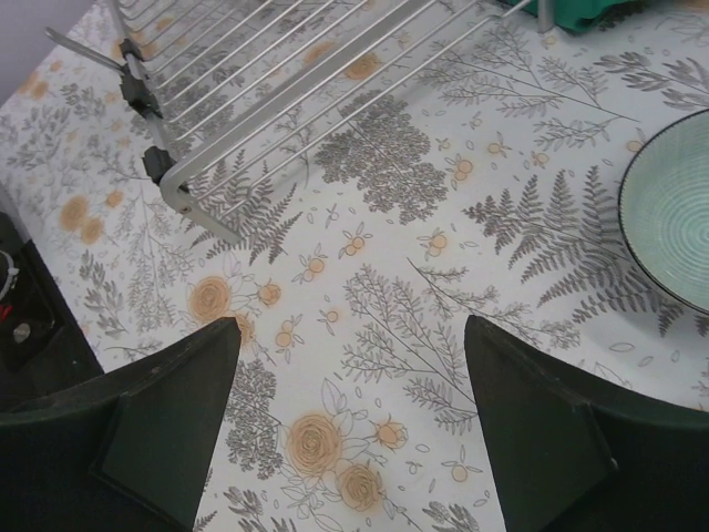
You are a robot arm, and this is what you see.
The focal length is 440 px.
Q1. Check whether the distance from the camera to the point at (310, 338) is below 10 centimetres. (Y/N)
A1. N.

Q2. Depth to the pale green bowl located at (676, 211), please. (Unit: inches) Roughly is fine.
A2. 10 inches.

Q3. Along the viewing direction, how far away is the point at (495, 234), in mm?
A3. 294 millimetres.

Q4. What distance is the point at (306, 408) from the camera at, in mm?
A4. 303 millimetres.

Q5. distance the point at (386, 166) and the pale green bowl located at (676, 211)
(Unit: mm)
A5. 190 millimetres.

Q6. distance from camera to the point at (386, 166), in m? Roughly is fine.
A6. 0.34 metres.

